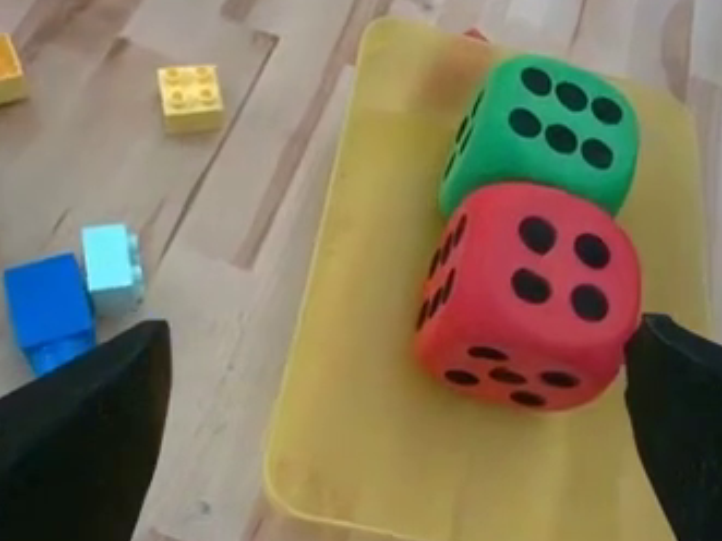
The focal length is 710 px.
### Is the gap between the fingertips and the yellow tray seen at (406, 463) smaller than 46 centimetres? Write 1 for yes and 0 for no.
1

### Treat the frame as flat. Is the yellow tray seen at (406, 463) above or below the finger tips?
below

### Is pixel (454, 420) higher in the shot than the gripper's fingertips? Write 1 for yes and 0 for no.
0

